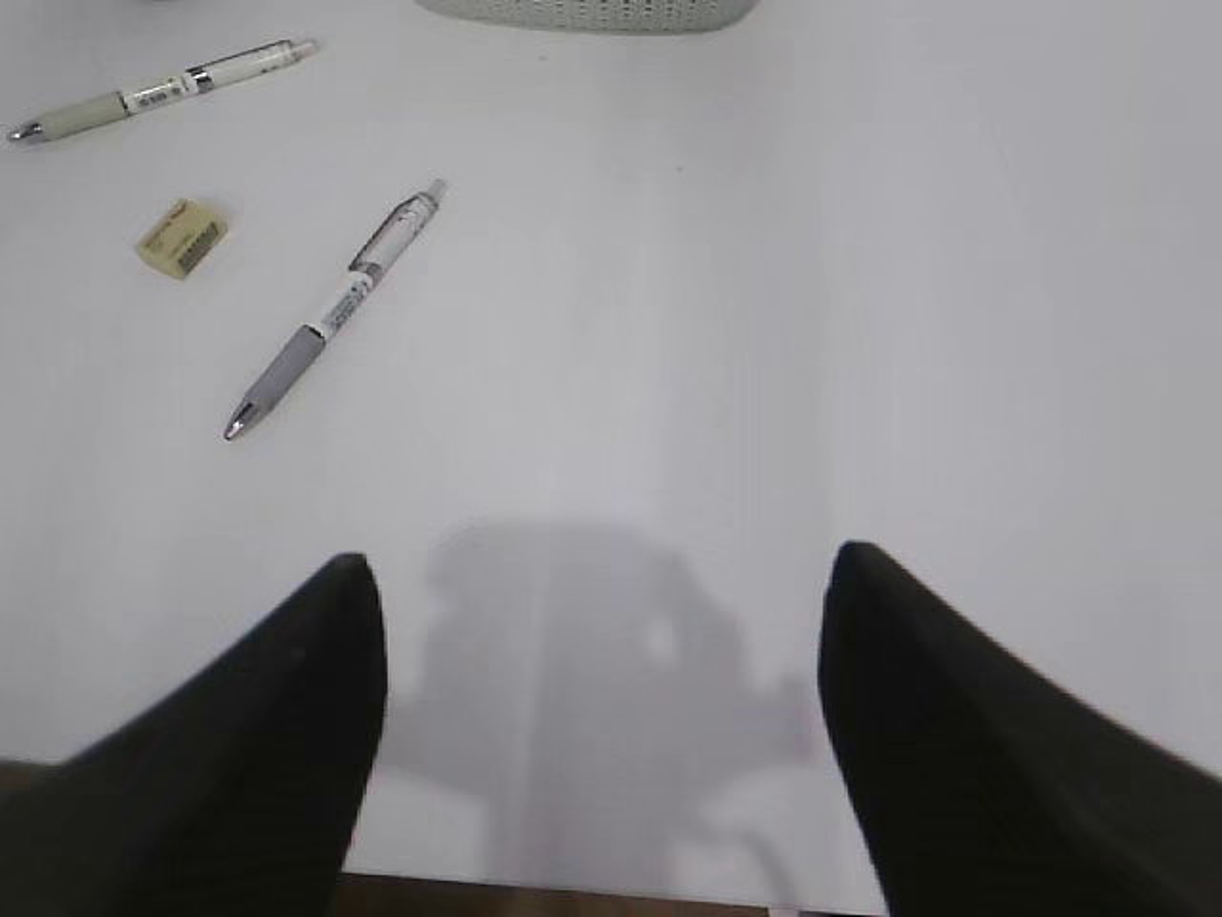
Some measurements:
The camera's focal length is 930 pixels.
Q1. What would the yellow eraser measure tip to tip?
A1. 3.4 centimeters

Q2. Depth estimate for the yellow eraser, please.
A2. 40.3 centimeters

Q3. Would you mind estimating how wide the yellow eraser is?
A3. 2.2 centimeters

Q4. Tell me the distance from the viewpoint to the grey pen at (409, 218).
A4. 41.0 centimeters

